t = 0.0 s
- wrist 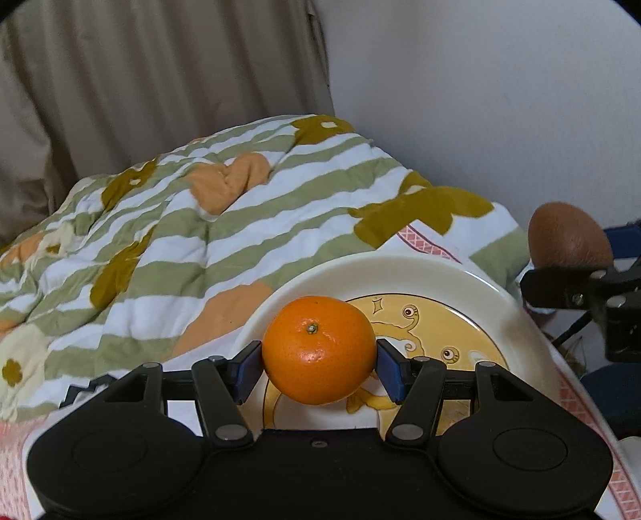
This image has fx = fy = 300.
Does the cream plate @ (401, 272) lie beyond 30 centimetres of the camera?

No

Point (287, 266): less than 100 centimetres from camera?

Yes

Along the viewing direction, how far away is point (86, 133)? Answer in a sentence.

In this image, the depth of point (86, 133) is roughly 78.2 centimetres.

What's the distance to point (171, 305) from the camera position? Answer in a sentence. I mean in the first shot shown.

Point (171, 305) sits 45.0 centimetres from the camera.

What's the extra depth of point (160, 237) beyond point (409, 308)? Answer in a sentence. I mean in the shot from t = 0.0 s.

The depth of point (160, 237) exceeds that of point (409, 308) by 32.4 centimetres.

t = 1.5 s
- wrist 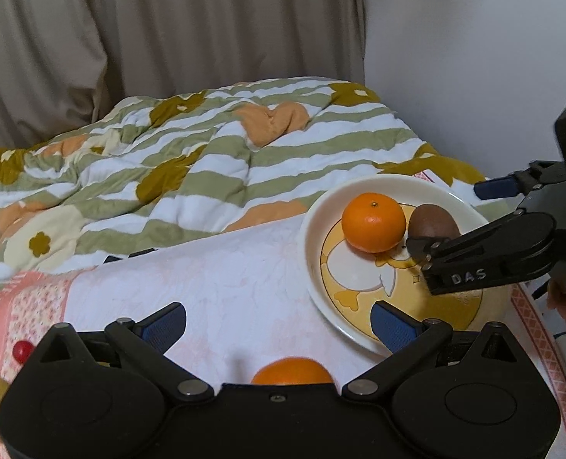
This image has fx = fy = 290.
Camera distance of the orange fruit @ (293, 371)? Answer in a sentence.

The distance between the lens and the orange fruit @ (293, 371) is 15.9 centimetres.

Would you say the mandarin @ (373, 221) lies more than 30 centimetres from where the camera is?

No

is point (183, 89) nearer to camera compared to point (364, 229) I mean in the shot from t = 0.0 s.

No

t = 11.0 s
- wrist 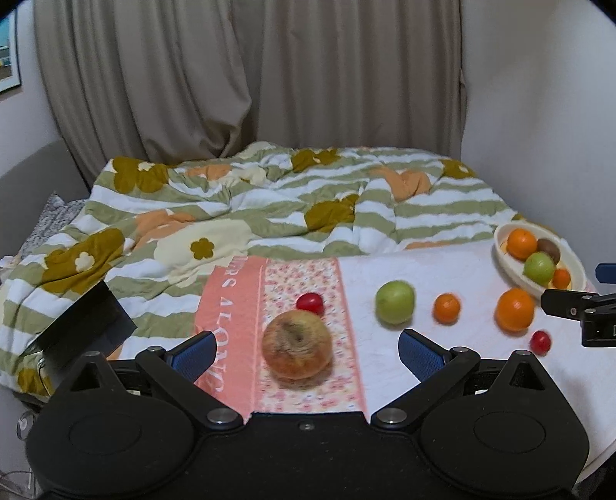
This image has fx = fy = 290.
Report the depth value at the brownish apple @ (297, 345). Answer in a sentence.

From the lens, the brownish apple @ (297, 345) is about 26.7 centimetres away.

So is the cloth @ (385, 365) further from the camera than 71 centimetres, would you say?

No

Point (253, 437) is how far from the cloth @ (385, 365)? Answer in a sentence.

From the cloth @ (385, 365) to point (253, 437) it is 27.6 centimetres.

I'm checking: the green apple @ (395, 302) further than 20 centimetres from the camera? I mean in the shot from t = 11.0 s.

Yes

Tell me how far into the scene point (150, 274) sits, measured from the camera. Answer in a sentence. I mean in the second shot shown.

In camera coordinates, point (150, 274) has a depth of 26.7 centimetres.

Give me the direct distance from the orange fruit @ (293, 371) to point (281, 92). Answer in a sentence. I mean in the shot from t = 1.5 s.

Measured in 3D, the distance from the orange fruit @ (293, 371) to point (281, 92) is 102.6 centimetres.

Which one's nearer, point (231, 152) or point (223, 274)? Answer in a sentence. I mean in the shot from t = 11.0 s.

From the camera's viewpoint, the closer of point (231, 152) and point (223, 274) is point (223, 274).

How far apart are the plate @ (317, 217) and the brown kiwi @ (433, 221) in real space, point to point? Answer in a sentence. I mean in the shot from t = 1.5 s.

The Euclidean distance from the plate @ (317, 217) to the brown kiwi @ (433, 221) measures 10.7 centimetres.

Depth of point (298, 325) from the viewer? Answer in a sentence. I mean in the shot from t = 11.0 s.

The camera sees point (298, 325) at a depth of 27.9 centimetres.

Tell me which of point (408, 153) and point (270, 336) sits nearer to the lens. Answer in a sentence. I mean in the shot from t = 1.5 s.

Of point (408, 153) and point (270, 336), the shallower in depth is point (270, 336).

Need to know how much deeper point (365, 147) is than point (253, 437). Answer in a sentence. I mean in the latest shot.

Compared with point (253, 437), point (365, 147) is farther from the lens by 127.2 centimetres.

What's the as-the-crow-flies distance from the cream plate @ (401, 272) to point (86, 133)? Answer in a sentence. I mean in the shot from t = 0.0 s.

Going straight from the cream plate @ (401, 272) to point (86, 133) covers 124.8 centimetres.

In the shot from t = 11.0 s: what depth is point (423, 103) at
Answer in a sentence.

Point (423, 103) sits 128.9 centimetres from the camera.

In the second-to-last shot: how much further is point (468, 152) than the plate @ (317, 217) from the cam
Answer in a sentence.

From the viewpoint, point (468, 152) is farther than the plate @ (317, 217) by approximately 46.2 centimetres.

